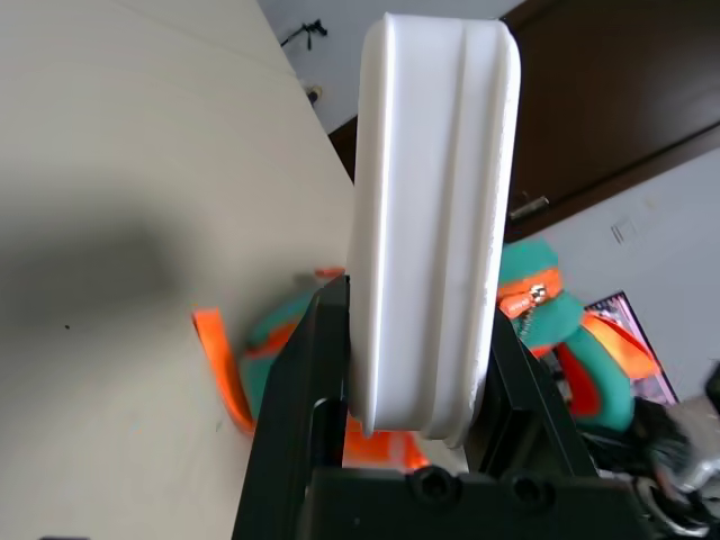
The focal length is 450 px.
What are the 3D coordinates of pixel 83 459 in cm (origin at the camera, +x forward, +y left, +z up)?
(24.0, 15.0, -10.3)

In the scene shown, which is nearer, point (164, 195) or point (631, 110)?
point (164, 195)

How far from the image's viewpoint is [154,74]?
1.431ft

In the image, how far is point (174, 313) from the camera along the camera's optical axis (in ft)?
1.106

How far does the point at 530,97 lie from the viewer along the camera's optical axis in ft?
5.131

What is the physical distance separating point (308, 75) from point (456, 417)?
2.016 meters

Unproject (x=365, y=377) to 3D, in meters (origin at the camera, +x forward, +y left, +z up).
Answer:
(0.089, -0.001, -0.021)

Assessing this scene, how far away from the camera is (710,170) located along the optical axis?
1.434 m

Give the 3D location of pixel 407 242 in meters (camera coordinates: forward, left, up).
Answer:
(0.082, -0.009, 0.005)

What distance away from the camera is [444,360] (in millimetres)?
88

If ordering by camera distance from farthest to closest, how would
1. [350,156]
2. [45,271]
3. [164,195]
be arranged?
[350,156] → [164,195] → [45,271]

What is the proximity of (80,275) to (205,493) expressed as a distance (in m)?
0.163

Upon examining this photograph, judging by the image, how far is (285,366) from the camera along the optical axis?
8.9 centimetres

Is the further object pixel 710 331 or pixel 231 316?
pixel 710 331

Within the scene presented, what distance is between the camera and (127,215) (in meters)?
0.339

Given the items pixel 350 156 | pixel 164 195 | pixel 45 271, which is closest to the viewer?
pixel 45 271

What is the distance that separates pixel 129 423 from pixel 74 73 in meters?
0.274

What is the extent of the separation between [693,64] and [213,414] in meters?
1.737

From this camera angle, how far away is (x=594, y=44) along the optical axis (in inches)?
57.58

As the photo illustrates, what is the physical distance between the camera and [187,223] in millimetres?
391

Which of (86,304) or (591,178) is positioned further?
(591,178)

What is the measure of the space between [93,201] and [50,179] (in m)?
0.030

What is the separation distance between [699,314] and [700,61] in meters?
0.833
